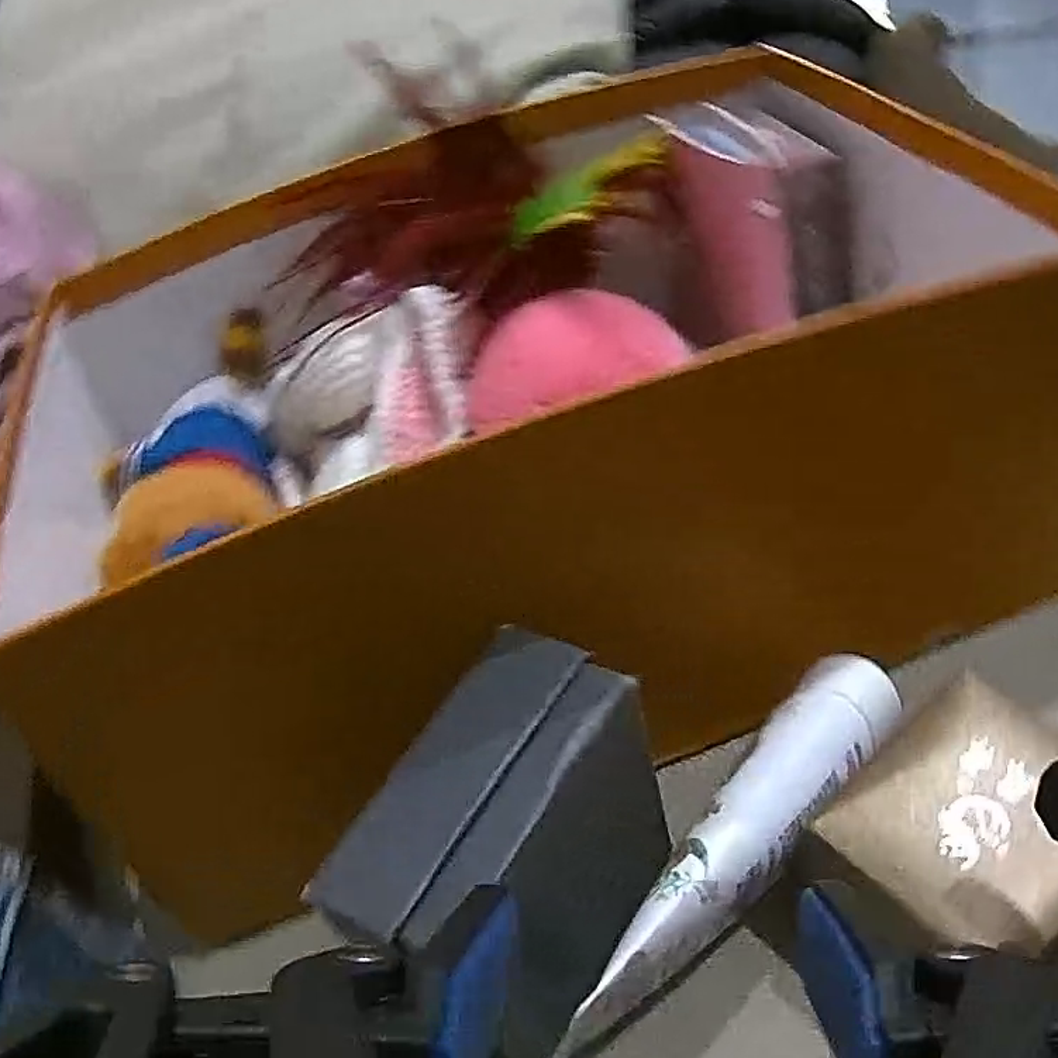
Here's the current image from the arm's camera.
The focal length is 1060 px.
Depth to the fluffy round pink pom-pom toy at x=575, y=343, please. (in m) Roughly 0.323 m.
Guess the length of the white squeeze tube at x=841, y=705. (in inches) I'd guess 4.6 in.
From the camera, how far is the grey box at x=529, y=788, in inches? Estimated at 7.8 in.
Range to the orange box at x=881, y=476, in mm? Estimated at 245 mm.
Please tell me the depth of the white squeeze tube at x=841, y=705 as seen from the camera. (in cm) 24.4 cm or so.
